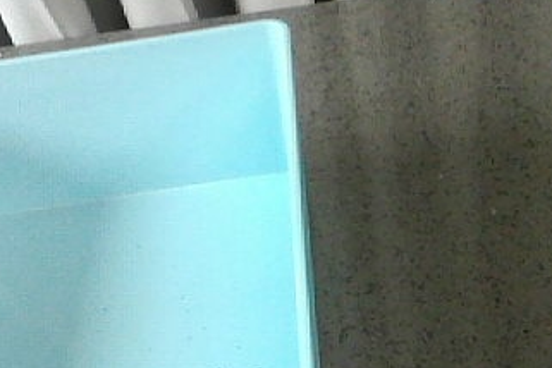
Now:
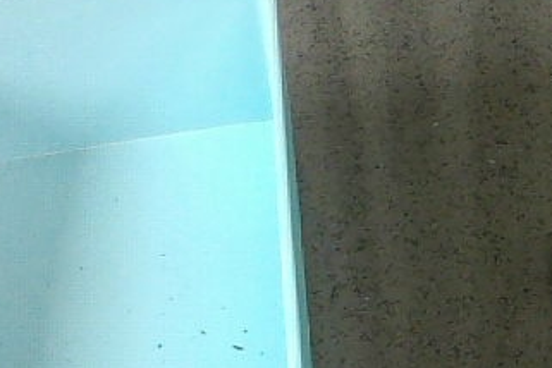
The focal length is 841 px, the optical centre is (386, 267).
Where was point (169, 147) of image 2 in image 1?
[188, 197]
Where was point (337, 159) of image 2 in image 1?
[347, 208]
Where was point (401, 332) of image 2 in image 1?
out of view
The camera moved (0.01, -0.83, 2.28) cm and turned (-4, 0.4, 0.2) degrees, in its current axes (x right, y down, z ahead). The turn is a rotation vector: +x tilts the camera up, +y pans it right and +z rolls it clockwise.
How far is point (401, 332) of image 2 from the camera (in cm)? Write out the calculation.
Same point in image 1: out of view, so can't triangulate
Depth ≈ 39.4 cm
